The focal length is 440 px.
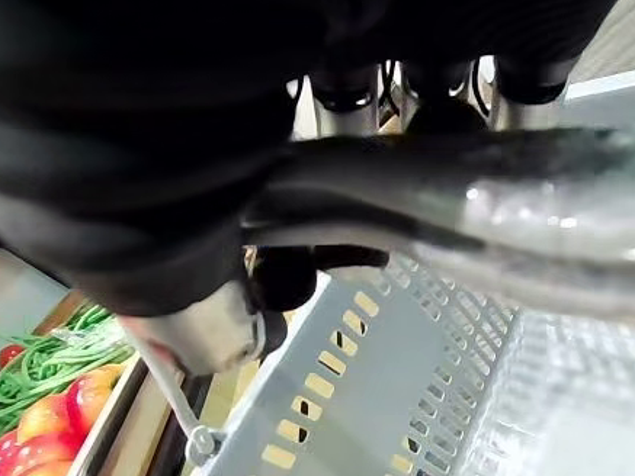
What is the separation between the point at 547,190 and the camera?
0.058m

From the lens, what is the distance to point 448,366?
299 mm

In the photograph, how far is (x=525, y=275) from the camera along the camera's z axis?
0.062 meters

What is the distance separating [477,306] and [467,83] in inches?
9.41

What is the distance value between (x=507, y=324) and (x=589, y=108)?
18.7 cm

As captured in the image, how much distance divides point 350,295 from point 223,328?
170mm

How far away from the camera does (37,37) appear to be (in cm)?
4.6

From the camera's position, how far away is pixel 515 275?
0.063 m

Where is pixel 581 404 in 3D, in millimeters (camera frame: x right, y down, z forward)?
(175, 110, 274)

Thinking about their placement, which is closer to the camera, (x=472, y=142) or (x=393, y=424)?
(x=472, y=142)

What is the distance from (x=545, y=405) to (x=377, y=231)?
280mm

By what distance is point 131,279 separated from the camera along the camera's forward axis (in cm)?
6.9

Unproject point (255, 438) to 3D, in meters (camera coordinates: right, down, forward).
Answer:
(-0.031, 0.100, 0.218)

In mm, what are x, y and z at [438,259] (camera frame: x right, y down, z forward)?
(20, 3, 72)

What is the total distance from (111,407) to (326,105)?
1.359ft

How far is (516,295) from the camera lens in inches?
2.59

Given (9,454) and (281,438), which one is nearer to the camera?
(281,438)

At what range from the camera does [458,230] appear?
66mm

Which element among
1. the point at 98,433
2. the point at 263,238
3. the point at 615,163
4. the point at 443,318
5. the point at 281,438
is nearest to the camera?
the point at 615,163

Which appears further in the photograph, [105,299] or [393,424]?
[393,424]

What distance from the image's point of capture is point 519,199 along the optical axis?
60 mm

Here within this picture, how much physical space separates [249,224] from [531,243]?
53 millimetres

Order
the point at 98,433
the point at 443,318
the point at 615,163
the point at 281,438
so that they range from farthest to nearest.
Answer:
the point at 98,433, the point at 443,318, the point at 281,438, the point at 615,163
